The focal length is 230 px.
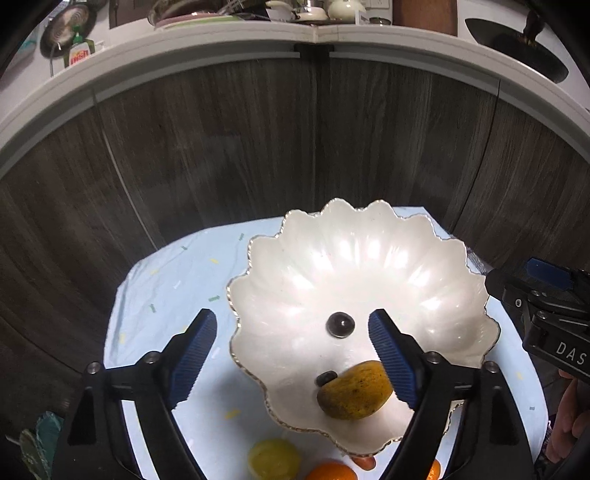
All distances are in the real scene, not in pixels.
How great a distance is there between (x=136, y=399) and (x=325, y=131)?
0.57 meters

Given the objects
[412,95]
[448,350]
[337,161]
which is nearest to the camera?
[448,350]

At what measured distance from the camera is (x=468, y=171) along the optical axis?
0.29 m

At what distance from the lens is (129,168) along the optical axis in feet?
0.87

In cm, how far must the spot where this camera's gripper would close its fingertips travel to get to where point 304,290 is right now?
13.9

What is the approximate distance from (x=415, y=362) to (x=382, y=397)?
0.385 feet

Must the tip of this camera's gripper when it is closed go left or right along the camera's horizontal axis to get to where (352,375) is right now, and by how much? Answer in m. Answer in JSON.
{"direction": "right", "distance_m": 0.052}

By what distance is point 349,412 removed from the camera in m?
0.14

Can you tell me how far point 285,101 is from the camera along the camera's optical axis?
0.40 meters

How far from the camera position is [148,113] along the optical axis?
23.9 centimetres

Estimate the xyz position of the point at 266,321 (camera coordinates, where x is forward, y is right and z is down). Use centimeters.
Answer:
(22.2, -2.6, 7.2)

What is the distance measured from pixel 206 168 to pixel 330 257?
10.64 inches

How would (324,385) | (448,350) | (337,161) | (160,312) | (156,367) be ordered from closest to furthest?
(156,367) → (324,385) → (448,350) → (160,312) → (337,161)

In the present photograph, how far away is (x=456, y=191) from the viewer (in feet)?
1.08

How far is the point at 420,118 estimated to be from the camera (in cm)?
30.7

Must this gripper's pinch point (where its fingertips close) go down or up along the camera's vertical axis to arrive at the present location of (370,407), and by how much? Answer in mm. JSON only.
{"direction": "down", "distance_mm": 91}

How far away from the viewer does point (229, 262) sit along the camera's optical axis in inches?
12.22

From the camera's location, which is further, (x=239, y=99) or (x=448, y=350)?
(x=239, y=99)

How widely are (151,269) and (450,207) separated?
0.54 meters

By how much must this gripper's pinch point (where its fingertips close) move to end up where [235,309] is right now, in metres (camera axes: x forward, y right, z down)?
(0.061, -0.050, 0.018)

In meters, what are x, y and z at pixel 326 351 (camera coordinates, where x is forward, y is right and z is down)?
(0.216, 0.035, 0.104)

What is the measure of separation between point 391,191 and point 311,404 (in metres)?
0.43

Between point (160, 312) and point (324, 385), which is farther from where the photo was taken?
point (160, 312)

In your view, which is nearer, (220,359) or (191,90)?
(220,359)

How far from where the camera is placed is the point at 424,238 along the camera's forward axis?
0.856ft

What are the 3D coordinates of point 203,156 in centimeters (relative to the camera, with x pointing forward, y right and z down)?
(35.3, -15.6, -16.5)

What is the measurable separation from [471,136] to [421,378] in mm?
392
